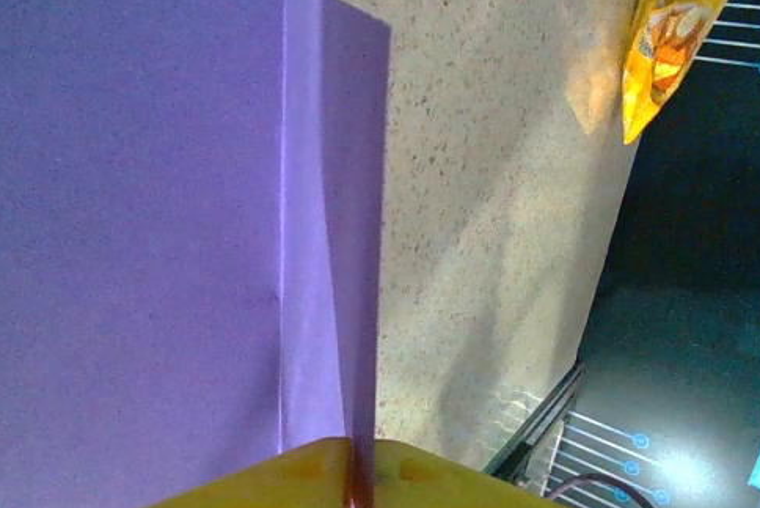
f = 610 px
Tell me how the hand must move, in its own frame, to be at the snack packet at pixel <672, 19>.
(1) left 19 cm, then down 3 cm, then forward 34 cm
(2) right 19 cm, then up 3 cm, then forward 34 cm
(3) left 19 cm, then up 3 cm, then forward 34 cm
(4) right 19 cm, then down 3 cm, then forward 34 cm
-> 2
